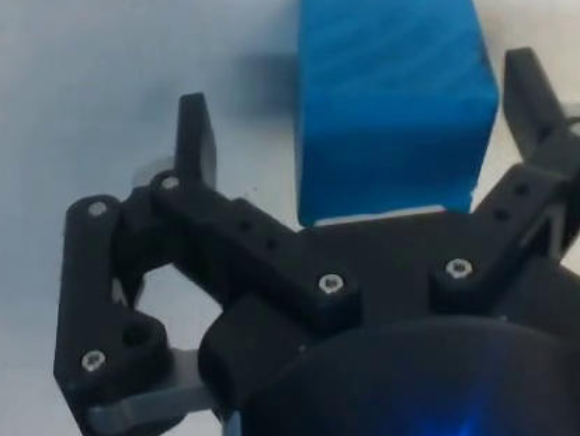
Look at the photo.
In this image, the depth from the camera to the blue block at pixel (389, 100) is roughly 22.0 cm.
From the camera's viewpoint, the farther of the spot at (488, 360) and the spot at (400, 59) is the spot at (400, 59).
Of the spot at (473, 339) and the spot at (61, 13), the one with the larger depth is the spot at (61, 13).
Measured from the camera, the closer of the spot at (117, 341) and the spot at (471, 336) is the spot at (471, 336).
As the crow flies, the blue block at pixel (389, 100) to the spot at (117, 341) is 10.6 cm.
